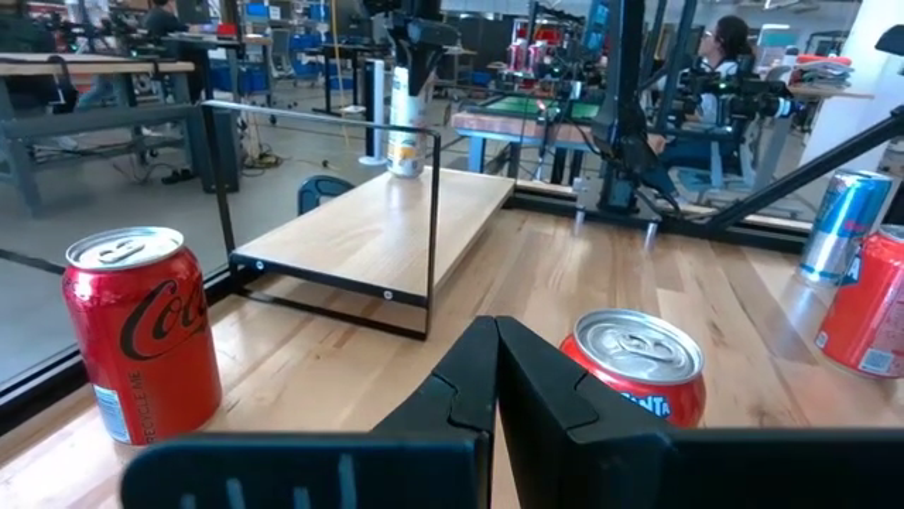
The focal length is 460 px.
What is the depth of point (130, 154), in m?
3.60
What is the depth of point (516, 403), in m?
0.08
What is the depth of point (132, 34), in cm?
331.9
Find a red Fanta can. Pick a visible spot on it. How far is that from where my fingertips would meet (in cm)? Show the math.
Where the fingertips would meet: at (497, 338), depth ≈ 11.0 cm
Red Fanta can: at (862, 331), depth ≈ 38.1 cm
Ahead = object depth - fingertip depth = 38.1 - 11.0 = 27.1 cm
Right of the fingertips ≈ 33.3 cm
Down from the fingertips ≈ 4.2 cm
Straight-line distance = √(ahead² + right² + down²) = √(27.1² + 33.3² + 4.2²) = 43.1 cm
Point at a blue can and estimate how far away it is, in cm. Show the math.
Pixel: (858, 191)
Edges: (815, 281), (867, 171)
Apparent size = √((867 - 815)² + (281 - 171)²) = 122 px
True size ≈ 13.9 cm
Depth = focal length × true size / apparent size = 460 × 13.9 / 122 = 52.4 cm
